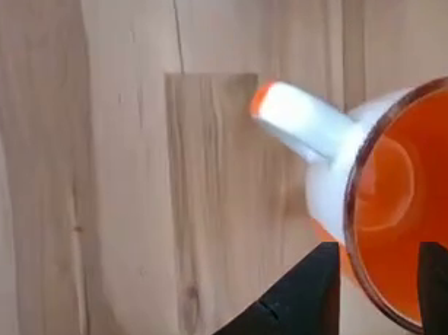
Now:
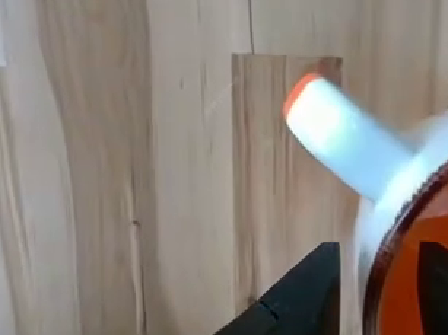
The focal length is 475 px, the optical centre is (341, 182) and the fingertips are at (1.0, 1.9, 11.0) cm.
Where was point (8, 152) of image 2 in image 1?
out of view
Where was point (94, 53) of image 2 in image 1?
[34, 75]
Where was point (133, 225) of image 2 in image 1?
[75, 231]
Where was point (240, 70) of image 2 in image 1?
[172, 87]
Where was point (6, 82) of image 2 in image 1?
out of view
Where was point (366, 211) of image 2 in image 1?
[322, 173]
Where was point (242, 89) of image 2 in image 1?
[175, 103]
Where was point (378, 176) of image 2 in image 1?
[334, 143]
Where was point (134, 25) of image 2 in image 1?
[74, 50]
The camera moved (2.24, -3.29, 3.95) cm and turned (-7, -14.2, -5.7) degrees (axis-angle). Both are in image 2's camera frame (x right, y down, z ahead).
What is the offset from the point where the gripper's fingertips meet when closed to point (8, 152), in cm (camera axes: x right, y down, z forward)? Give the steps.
In image 1: out of view, so can't triangulate
Depth by eye ≈ 19.0 cm
Right of the camera ≈ -13.5 cm
Down from the camera ≈ -1.2 cm
Offset = (right, down, depth) - fingertips = (-13.5, -1.2, 19.0) - (1.0, 1.9, 11.0) = (-14.5, -3.1, 8.0) cm
Between the fingers? no
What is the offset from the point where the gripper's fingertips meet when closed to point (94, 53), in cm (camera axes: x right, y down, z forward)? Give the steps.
In image 1: (34, 75)
Lens distortion: small
With the camera's turn undone = (34, 75) rotated by (7, 14.2, 5.7) degrees = (186, 5)
Shift in x = 186 - 94 = 92 px
Pixels from centre = 186 - 341 = -155 px
Depth = (focal length · move right - pixels from centre · move ahead) / shift = (475 · 2.24 - (-155) · 3.95) / 92 = (1064 - (-612.25)) / 92 = 1676.25 / 92 = 18.2 cm
Right of the camera = (x - centre x) · depth / focal length = (94 - 341) · 18.2 / 475 = -9.5 cm
Down from the camera = (y - centre y) · depth / focal length = (53 - 182) · 18.2 / 475 = -4.9 cm
Offset = (right, down, depth) - fingertips = (-9.5, -4.9, 18.2) - (1.0, 1.9, 11.0) = (-10.5, -6.8, 7.2) cm
Between the fingers? no
